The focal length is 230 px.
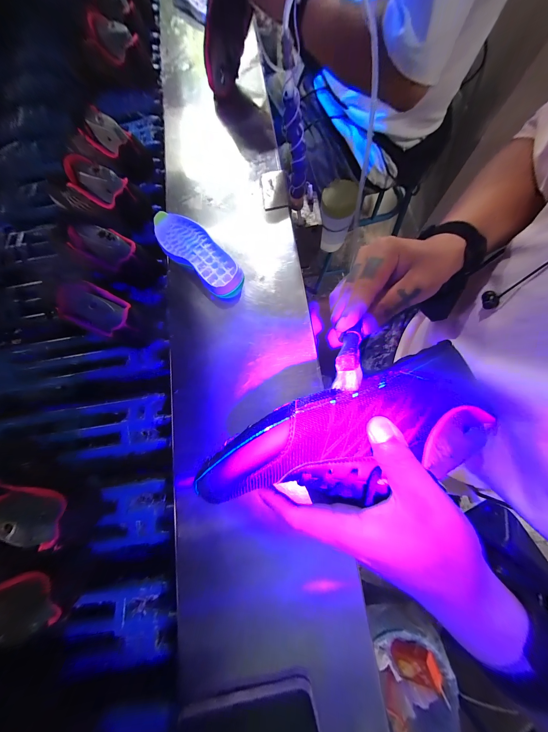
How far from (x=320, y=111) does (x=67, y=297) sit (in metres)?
0.724

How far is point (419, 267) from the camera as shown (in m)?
0.207

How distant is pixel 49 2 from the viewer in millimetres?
677

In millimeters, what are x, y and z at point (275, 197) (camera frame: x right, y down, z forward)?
(3, -318, 436)

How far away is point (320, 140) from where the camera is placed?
56.6 centimetres

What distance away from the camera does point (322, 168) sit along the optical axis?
22.60 inches

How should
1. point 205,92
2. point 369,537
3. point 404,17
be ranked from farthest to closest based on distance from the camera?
point 205,92 > point 404,17 > point 369,537

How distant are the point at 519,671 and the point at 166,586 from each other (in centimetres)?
40.2

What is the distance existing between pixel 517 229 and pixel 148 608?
683mm

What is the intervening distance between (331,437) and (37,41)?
1.423 meters

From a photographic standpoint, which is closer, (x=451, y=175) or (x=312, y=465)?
(x=312, y=465)

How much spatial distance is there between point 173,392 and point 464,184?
0.934 m

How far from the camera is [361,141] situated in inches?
21.24

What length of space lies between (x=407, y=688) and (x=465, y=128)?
1.607 metres

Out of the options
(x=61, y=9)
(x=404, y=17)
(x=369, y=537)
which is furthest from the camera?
(x=61, y=9)

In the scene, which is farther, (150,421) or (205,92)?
(205,92)

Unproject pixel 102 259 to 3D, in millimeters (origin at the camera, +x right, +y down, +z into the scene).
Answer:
(-300, -186, 402)

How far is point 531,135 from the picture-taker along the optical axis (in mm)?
258

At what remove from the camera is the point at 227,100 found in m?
0.500

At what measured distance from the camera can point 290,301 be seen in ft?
1.281

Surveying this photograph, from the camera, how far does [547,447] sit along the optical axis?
0.534 ft

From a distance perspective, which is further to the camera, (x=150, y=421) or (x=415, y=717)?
(x=415, y=717)

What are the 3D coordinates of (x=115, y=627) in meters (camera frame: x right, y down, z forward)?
(-0.228, 0.377, 0.332)
